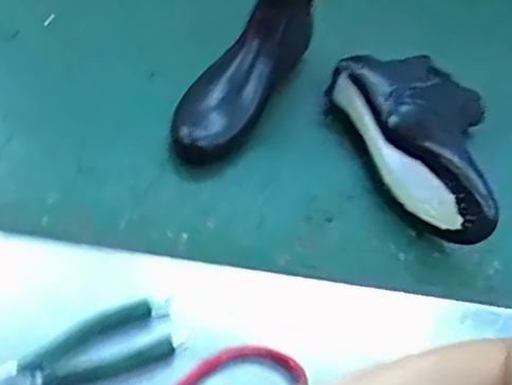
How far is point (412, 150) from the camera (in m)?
0.66
